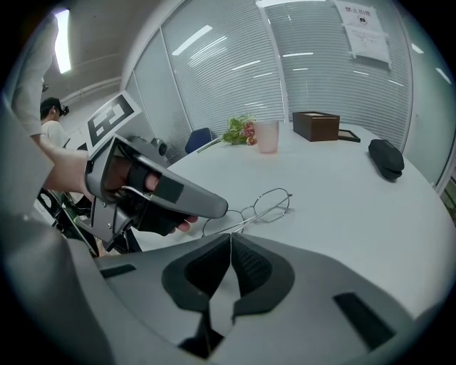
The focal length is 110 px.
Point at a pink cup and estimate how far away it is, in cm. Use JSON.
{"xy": [268, 135], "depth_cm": 28.6}
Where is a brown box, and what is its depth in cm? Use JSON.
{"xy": [315, 125], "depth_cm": 30.1}
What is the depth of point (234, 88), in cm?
75.5
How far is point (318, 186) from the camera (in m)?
0.170
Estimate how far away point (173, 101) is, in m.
1.126
